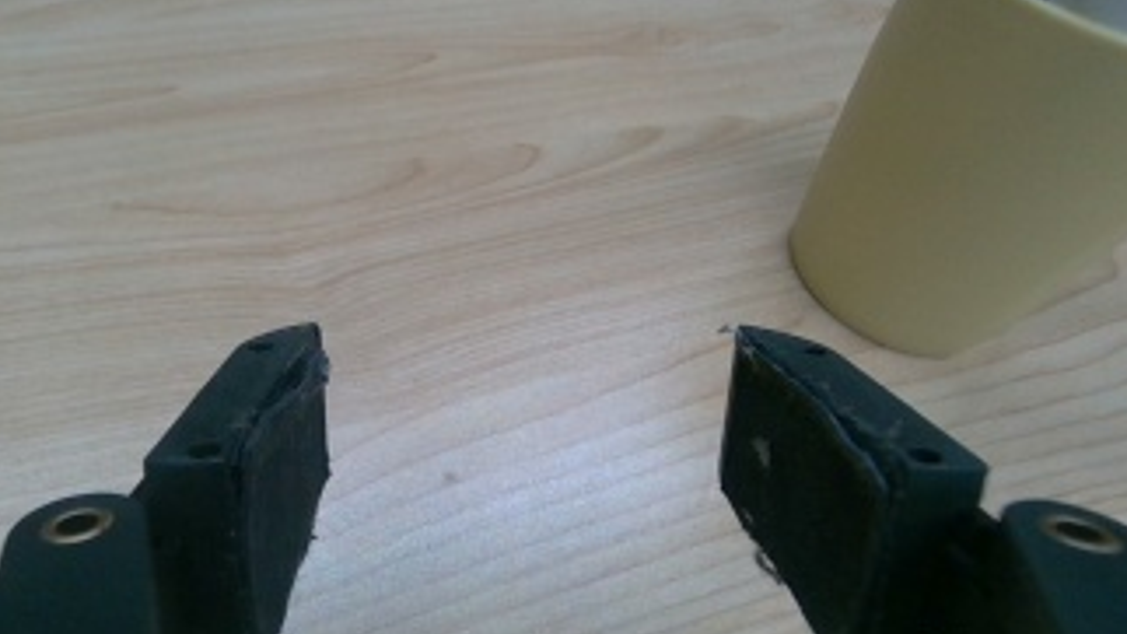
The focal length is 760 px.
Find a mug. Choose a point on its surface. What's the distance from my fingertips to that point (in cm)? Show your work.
Where the fingertips would meet: at (520, 390), depth ~ 11.4 cm
Mug: at (995, 166), depth ~ 17.4 cm
Forward = object depth - fingertip depth = 17.4 - 11.4 = 6.0 cm
Right of the fingertips ~ 11.5 cm
Down from the fingertips ~ -4.8 cm
Total distance = sqrt(forward**2 + right**2 + down**2) = sqrt(6.0**2 + 11.5**2 + (-4.8)**2) = 13.8 cm
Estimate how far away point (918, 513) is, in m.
0.069
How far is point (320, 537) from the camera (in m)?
0.175
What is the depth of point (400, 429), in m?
0.194
